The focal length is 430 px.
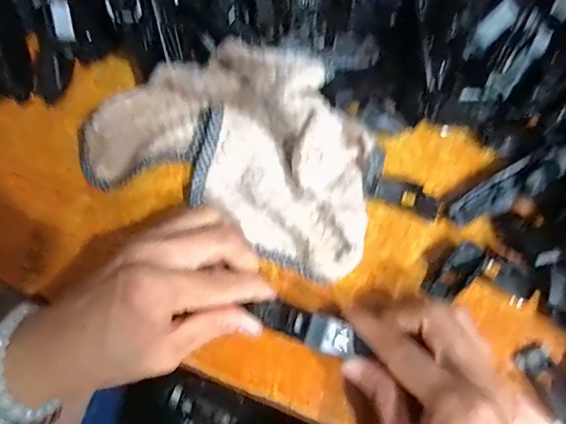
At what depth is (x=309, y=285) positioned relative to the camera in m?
0.256

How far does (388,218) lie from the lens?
0.876 ft

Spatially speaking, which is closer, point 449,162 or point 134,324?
point 134,324

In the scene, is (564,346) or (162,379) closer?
(564,346)

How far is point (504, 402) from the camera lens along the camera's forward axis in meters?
0.184

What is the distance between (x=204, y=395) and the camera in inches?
28.30

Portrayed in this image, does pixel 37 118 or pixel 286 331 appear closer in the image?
pixel 286 331

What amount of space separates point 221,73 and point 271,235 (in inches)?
4.07

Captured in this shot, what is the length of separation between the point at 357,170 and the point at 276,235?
6.3 cm

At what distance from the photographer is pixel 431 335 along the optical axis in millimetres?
208

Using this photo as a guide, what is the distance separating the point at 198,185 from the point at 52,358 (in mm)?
120

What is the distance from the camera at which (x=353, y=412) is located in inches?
9.33

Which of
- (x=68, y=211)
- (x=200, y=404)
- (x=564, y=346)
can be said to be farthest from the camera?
(x=200, y=404)

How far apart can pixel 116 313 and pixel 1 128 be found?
17.7 cm

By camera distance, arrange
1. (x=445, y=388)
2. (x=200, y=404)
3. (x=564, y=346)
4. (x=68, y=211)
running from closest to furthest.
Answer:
(x=445, y=388)
(x=564, y=346)
(x=68, y=211)
(x=200, y=404)

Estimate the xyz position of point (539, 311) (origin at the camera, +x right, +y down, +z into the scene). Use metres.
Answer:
(0.149, 0.058, 0.247)

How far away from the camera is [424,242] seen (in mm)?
263

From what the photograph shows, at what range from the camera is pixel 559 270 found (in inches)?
9.41

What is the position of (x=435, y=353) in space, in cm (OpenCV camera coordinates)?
(7.3, 6.8, 20.4)

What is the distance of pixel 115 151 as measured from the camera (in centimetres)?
26.1

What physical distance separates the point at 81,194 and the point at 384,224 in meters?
0.193

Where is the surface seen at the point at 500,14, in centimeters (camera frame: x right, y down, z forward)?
(11.2, -10.2, 21.9)
